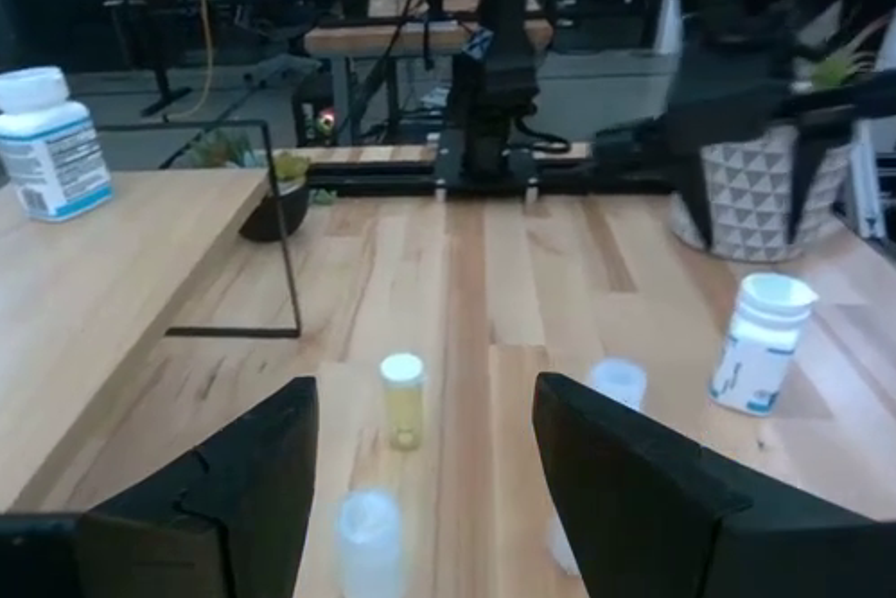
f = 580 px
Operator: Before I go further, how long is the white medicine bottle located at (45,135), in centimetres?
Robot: Looks like 8.7 centimetres.
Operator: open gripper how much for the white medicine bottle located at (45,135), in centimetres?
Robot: Somewhere near 5.5 centimetres.
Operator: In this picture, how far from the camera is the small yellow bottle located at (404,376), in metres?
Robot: 0.347 metres or so.
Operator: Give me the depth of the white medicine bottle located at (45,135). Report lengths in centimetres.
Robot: The depth is 33.4 centimetres.
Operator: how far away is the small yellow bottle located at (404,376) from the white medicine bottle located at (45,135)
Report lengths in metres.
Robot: Just about 0.252 metres.
